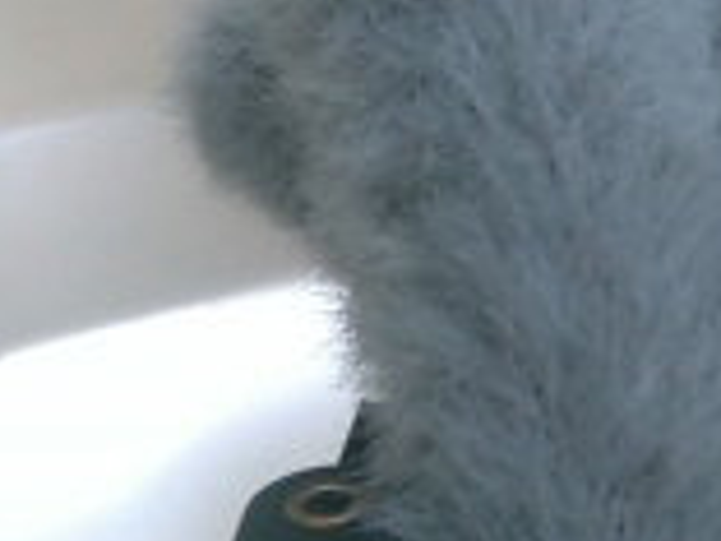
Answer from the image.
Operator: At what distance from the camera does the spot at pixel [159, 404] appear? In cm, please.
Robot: The camera is 23.7 centimeters from the spot at pixel [159, 404].
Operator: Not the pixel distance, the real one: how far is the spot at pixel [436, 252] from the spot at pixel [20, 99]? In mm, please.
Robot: I get 205 millimeters.
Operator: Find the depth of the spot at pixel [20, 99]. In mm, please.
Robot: 256 millimeters or so.
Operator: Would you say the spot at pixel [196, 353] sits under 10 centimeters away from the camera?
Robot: No
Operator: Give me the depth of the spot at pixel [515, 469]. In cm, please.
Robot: The depth is 6.7 centimeters.
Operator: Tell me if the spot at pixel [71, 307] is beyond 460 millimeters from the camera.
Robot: No
